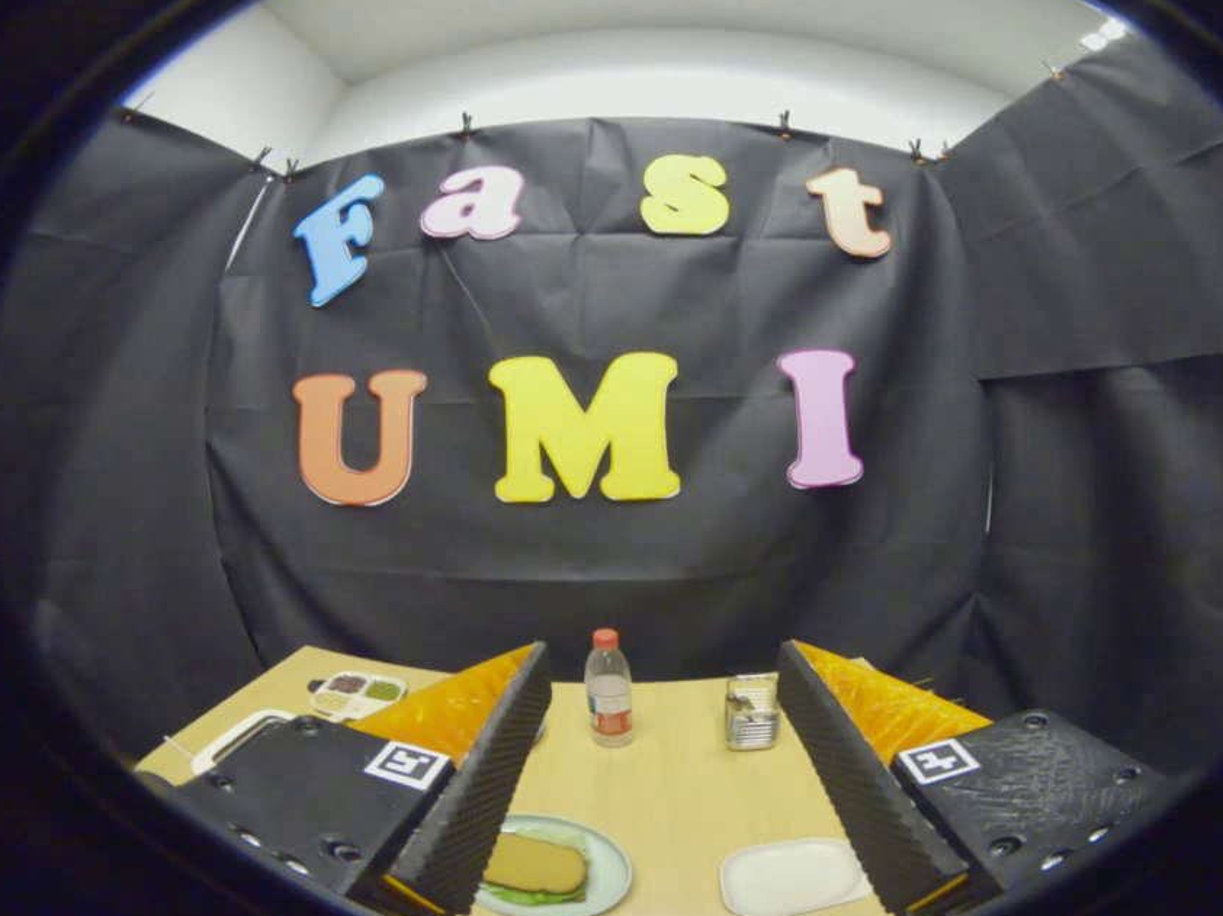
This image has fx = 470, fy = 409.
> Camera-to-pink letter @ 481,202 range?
approx. 83.7 centimeters
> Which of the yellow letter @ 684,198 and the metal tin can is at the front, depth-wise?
the metal tin can
